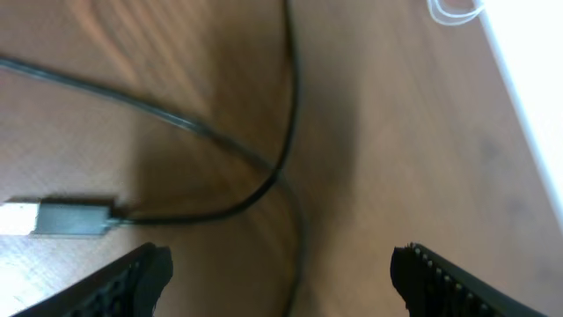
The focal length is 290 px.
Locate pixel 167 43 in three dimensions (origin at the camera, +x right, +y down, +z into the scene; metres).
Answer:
(-0.063, -0.063, 0.155)

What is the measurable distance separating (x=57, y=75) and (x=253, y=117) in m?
0.099

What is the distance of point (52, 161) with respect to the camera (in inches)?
5.11

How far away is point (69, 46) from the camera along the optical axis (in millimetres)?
134

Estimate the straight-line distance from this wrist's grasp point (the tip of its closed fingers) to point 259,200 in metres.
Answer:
0.084

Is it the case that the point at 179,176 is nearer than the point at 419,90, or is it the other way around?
the point at 179,176

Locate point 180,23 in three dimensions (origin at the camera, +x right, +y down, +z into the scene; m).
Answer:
(-0.058, -0.076, 0.159)

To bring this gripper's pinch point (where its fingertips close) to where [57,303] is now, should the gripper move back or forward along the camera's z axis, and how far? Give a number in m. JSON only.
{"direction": "back", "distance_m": 0.037}

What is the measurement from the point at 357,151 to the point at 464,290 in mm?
157

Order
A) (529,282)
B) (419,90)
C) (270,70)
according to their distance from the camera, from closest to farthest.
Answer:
(270,70) < (419,90) < (529,282)

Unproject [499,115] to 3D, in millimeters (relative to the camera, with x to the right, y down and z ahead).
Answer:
(240, -48, 316)

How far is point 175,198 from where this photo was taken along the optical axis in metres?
0.154

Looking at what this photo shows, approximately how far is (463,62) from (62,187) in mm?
342

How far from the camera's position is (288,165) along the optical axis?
18.8cm

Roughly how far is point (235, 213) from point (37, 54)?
123 mm

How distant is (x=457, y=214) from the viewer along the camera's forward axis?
274 mm

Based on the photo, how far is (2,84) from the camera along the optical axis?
4.83 inches

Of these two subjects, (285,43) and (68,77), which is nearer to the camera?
(68,77)

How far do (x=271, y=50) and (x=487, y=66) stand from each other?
0.263 m

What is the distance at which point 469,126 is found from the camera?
288 mm

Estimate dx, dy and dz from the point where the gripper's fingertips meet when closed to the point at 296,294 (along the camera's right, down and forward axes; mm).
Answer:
(10, 56, 93)

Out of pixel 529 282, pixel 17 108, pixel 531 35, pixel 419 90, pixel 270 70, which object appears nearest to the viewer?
pixel 17 108

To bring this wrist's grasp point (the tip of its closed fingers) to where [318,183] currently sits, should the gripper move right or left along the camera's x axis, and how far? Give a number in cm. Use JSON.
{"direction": "right", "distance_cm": 2.5}

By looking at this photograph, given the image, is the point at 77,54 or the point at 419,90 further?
the point at 419,90

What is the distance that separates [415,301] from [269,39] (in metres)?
0.163

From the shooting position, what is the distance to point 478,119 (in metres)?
0.296

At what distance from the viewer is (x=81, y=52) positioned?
0.447ft
